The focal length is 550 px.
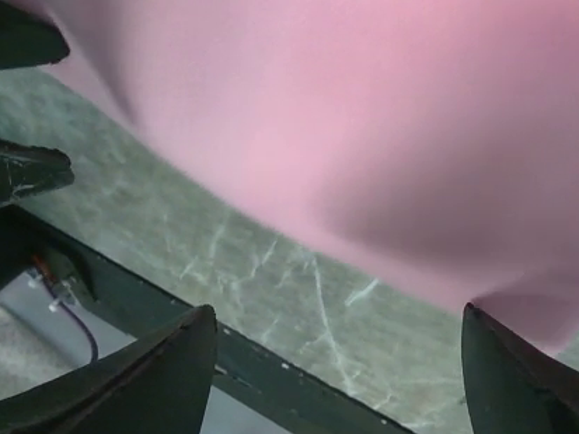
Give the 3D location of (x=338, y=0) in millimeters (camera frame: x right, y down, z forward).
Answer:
(13, -54, 141)

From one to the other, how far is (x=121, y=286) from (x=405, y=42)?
0.391 meters

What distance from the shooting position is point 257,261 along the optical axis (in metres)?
0.311

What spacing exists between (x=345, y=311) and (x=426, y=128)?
160mm

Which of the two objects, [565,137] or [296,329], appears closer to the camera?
[565,137]

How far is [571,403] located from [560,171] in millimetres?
74

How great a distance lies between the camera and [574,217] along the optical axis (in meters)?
0.138

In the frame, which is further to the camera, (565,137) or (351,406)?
(351,406)

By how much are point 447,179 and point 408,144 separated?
0.049 ft

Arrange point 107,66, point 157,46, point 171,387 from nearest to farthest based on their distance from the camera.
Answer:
point 171,387, point 157,46, point 107,66

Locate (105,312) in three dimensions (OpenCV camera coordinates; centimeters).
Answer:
(-17.6, 9.3, 55.1)

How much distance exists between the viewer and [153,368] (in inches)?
4.13

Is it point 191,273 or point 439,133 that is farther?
point 191,273

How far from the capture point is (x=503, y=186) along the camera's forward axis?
0.144 metres

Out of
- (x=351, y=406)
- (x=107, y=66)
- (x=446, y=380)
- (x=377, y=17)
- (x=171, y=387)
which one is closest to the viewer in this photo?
(x=171, y=387)

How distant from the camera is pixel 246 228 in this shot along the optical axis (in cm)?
29.4

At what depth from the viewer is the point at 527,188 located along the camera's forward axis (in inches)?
5.53

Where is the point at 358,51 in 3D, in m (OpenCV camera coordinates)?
(0.018, -0.043, 0.146)

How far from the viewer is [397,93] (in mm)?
146

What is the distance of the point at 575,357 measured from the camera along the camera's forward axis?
0.205m

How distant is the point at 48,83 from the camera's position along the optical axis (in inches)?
12.50

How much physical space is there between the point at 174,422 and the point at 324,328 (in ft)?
0.672

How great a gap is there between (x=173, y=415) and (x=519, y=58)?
10.9 centimetres
